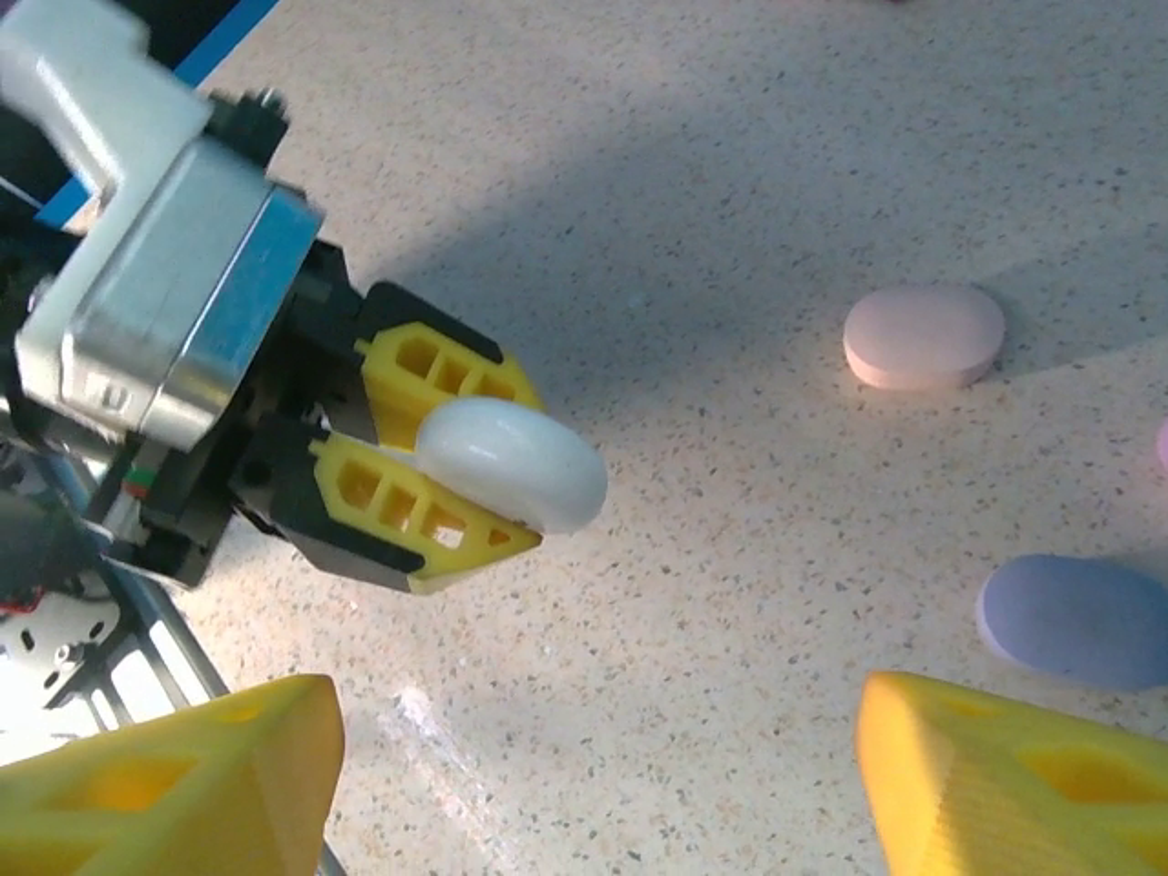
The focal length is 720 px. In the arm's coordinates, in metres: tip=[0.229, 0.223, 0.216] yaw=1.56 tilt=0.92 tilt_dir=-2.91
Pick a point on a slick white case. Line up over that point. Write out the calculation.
Slick white case: pixel (521, 466)
Spot straight below the gripper: (758, 745)
Error right in the image ≈ -0.032 m
Error up in the image ≈ 0.057 m
Image right, in the arm's axes = (cos(yaw), sin(yaw)) = (cos(1.56), sin(1.56)) = (0.011, 1.000)
Image up, in the arm's axes = (-sin(yaw), cos(yaw)) = (-1.000, 0.011)
Move = error right × image right + error up × image up = -0.032 × (0.011, 1.000) + 0.057 × (-1.000, 0.011) = (-0.057, -0.031) m
Target = tip + move = (0.229, 0.223) + (-0.057, -0.031) = (0.172, 0.192) m
Length of the move = √((-0.057)² + (-0.031)²) = 0.065 m
Lined up before the move (within 0.02 m)? 0.065 ≥ 0.02, so no
